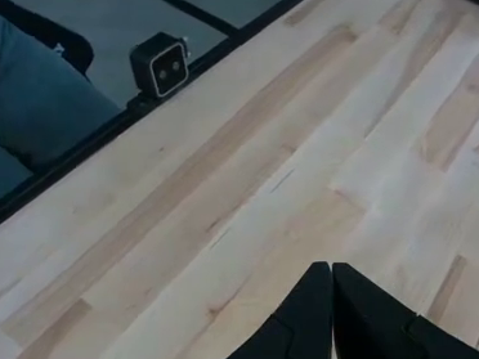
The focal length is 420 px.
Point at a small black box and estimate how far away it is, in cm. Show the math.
Location: (161, 54)
Endpoints: (157, 34), (161, 97)
Size in the image = sqrt((161 - 157)**2 + (97 - 34)**2) = 63 px
Physical size ~ 5.7 cm
Distance from the camera = focal length * physical size / size in the image = 420 * 5.7 / 63 = 38.0 cm
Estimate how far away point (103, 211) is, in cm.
34.6
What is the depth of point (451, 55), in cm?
53.0
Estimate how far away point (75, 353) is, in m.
0.284
